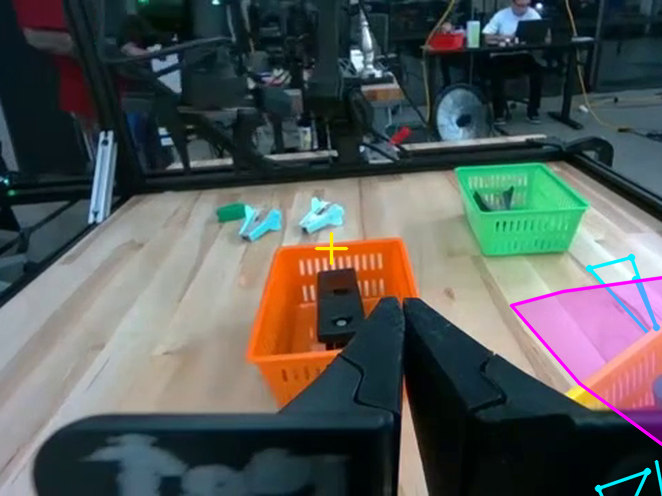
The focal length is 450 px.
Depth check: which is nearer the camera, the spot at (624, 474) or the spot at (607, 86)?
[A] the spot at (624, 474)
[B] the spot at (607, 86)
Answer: A
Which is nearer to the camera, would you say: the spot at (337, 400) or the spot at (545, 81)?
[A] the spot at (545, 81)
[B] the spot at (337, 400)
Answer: B
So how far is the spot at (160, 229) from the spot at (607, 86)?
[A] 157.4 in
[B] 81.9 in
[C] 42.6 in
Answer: A
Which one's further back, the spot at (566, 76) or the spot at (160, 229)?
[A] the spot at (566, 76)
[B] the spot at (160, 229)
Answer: A
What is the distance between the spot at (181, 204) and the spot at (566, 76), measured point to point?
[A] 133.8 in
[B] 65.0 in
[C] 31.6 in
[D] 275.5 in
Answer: A
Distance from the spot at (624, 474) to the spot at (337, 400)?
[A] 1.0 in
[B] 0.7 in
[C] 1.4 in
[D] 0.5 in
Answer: C
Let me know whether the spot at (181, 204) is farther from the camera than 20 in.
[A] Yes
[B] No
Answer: A
